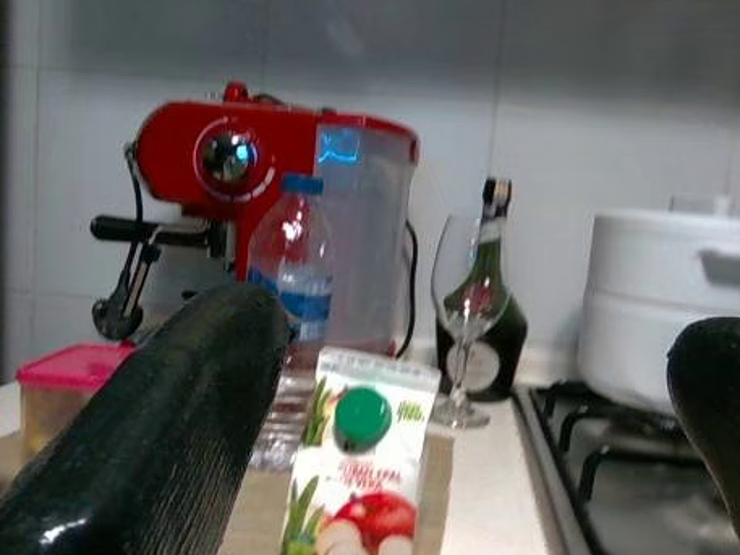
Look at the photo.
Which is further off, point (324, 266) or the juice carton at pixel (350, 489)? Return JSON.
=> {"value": "point (324, 266)"}
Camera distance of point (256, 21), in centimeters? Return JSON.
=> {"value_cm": 82.4}
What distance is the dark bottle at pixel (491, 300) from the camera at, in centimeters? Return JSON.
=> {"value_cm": 65.0}
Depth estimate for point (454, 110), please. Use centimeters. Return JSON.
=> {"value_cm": 79.1}
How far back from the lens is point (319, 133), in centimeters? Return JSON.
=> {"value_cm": 57.9}
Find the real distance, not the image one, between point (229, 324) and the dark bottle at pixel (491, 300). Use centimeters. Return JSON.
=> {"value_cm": 58.3}
